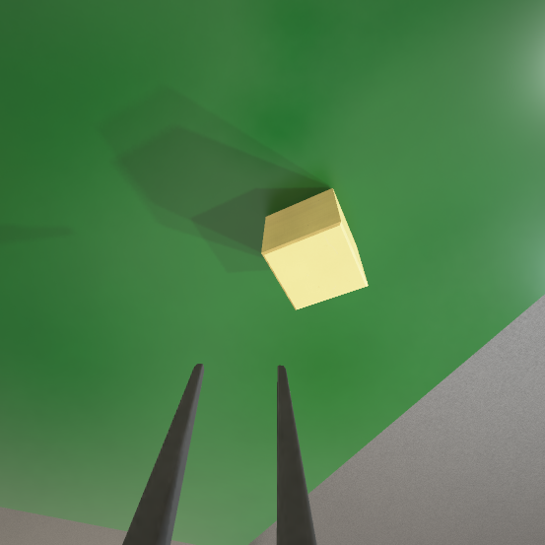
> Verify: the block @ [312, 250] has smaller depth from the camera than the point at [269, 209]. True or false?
True.
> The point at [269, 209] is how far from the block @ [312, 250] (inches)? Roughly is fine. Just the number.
2
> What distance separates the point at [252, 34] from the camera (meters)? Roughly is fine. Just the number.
0.15
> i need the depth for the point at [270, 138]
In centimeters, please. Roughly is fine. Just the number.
17
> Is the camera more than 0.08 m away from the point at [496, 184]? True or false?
True.
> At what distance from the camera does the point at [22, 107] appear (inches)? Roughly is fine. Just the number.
7
